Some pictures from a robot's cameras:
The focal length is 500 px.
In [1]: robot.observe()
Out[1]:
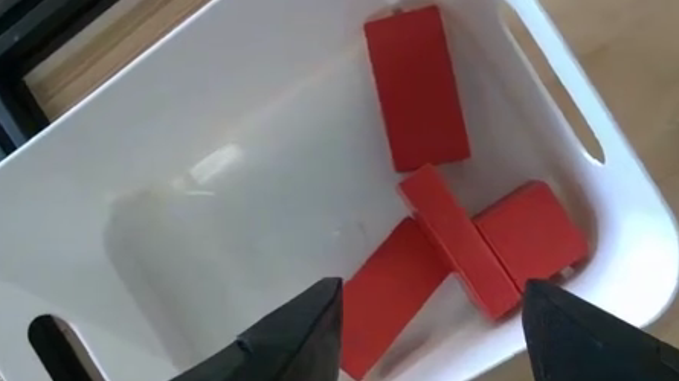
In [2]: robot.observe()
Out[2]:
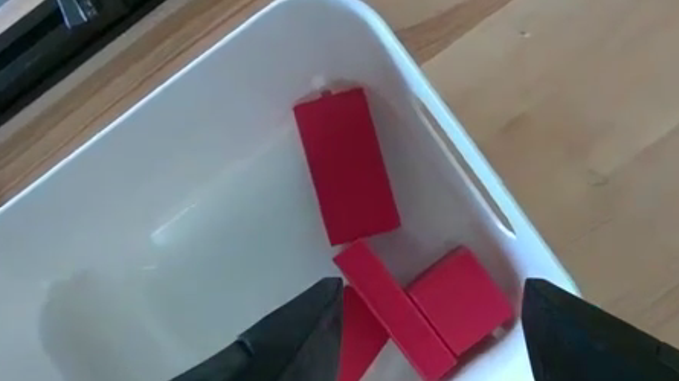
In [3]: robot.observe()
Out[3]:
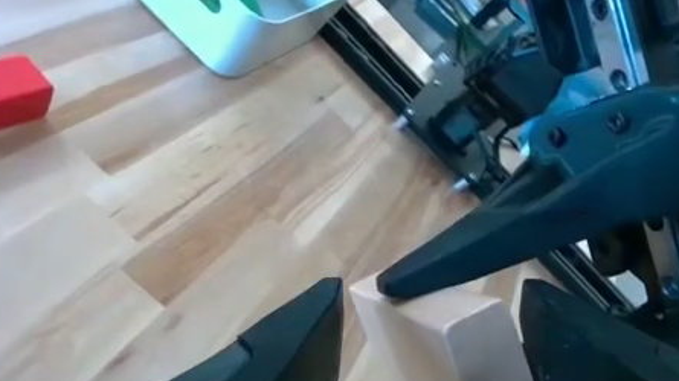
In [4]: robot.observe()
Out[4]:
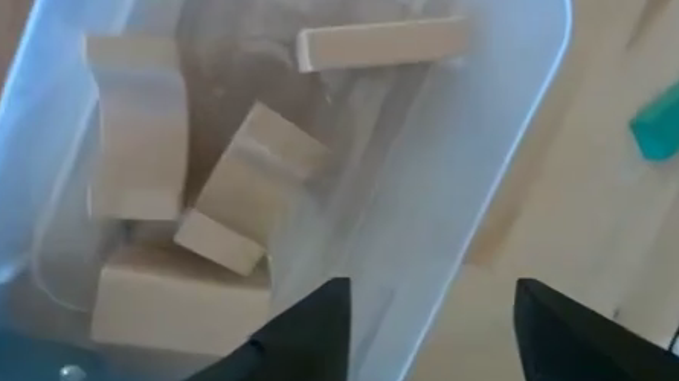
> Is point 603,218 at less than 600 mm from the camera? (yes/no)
yes
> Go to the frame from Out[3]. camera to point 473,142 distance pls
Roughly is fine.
I'd estimate 614 mm.
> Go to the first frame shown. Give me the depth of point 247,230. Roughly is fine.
Depth: 231 mm.
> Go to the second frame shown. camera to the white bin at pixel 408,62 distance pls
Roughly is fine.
The camera is 145 mm from the white bin at pixel 408,62.
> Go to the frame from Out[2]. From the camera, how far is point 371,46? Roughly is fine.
168 mm.
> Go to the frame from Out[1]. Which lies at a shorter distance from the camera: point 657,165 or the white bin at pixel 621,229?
The white bin at pixel 621,229 is in front.
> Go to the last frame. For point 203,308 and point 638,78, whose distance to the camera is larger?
I think point 638,78.
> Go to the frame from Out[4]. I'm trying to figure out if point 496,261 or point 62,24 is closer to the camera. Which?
Should be point 62,24.
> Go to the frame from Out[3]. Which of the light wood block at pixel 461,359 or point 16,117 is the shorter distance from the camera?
The light wood block at pixel 461,359, it seems.
